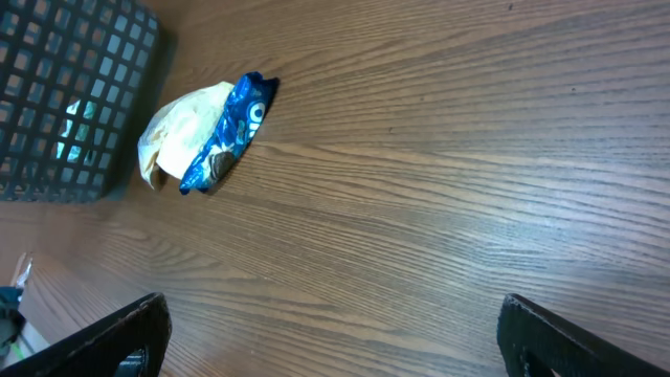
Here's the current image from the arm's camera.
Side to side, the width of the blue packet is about 1.8 inches.
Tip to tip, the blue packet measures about 6.5 inches.
